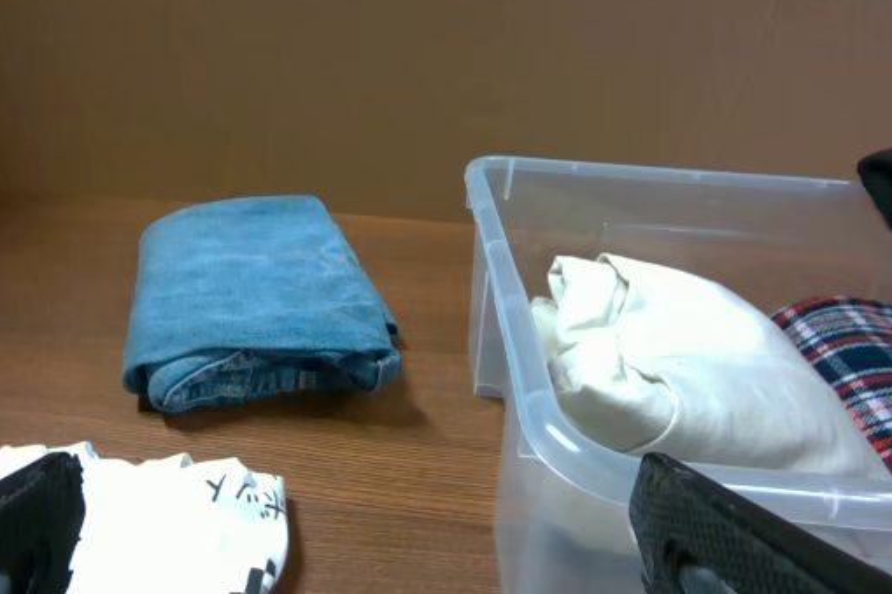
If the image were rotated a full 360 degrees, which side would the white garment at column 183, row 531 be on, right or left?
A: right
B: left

B

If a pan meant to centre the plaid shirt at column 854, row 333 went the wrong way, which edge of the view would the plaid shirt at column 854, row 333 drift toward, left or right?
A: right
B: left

A

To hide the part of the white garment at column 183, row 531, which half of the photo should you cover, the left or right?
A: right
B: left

B

